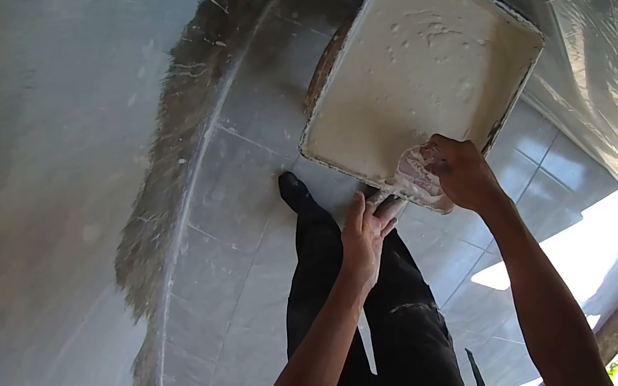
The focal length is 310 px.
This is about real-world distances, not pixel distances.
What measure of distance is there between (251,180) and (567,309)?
95.9 centimetres

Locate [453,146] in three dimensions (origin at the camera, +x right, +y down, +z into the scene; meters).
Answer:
(0.184, -0.060, 0.363)

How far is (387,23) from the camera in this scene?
15.89 inches

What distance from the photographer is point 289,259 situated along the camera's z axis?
113.8cm

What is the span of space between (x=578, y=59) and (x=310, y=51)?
2.438 ft

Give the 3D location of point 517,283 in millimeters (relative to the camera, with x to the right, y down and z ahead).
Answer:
(241, 110, 293)

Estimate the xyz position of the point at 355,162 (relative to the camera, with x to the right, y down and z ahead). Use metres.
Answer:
(0.073, -0.047, 0.480)

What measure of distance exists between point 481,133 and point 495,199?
0.175m

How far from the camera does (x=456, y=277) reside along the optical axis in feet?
3.703

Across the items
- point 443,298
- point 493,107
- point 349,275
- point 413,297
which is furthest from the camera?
point 443,298

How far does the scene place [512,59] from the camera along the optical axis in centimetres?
40.3

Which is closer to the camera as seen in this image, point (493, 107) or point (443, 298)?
point (493, 107)

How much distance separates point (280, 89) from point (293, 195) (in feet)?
1.130

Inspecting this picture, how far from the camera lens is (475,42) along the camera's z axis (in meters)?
0.398

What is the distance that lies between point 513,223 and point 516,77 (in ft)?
0.930

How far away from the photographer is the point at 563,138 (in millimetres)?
916

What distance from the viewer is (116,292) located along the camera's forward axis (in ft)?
2.218

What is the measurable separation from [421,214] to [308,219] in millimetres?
430

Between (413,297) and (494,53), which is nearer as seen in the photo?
(494,53)

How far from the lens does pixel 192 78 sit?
653mm

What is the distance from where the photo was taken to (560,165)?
3.088ft

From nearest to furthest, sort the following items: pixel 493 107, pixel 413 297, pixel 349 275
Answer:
pixel 349 275 < pixel 493 107 < pixel 413 297
